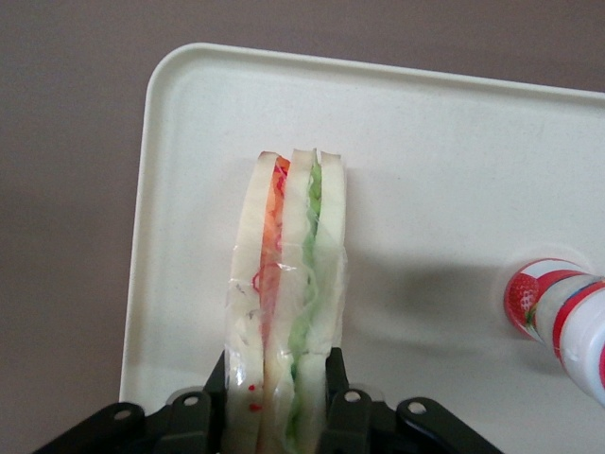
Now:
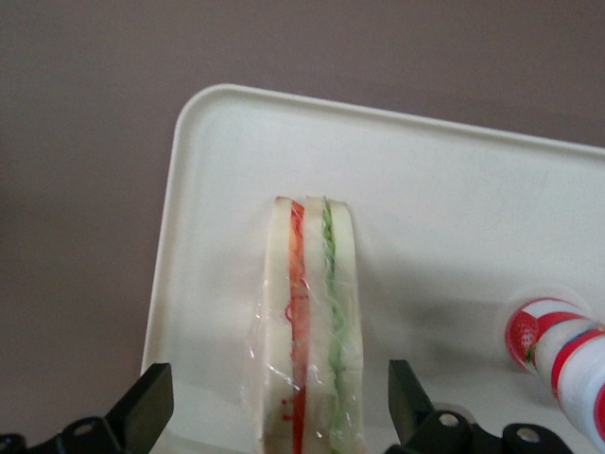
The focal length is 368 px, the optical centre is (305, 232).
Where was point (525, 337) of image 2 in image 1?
[524, 299]
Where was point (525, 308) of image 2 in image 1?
[524, 270]
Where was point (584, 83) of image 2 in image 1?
[582, 23]
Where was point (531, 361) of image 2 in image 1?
[531, 323]
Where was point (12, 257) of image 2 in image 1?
out of view
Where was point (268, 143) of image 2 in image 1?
[246, 106]
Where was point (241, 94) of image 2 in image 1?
[214, 53]
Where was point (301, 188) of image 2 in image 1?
[282, 153]
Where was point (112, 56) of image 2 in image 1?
[77, 20]
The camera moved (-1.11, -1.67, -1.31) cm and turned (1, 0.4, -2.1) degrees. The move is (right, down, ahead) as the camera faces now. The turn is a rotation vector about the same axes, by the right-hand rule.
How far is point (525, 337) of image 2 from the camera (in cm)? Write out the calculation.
In image 1: (524, 299)
Lens distortion: small
Without the rotation = (524, 299) rotated by (-1, -0.4, 2.1) degrees = (519, 313)
Disparity in y = 313 - 337 = -24 px
Pixels from centre = 313 - 232 = 81 px
Depth = (focal length · move down - pixels from centre · move ahead) / disparity = (368 · (-1.67) - 81 · (-1.31)) / (-24) = (-614.56 - (-106.11)) / (-24) = -508.45 / (-24) = 21.2 cm
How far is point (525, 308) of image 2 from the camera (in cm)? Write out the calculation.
In image 1: (524, 270)
Lens distortion: small
Without the rotation = (524, 270) rotated by (-1, -0.4, 2.1) degrees = (519, 284)
Disparity in y = 284 - 308 = -24 px
Pixels from centre = 284 - 232 = 52 px
Depth = (focal length · move down - pixels from centre · move ahead) / disparity = (368 · (-1.67) - 52 · (-1.31)) / (-24) = (-614.56 - (-68.12)) / (-24) = -546.44 / (-24) = 22.8 cm
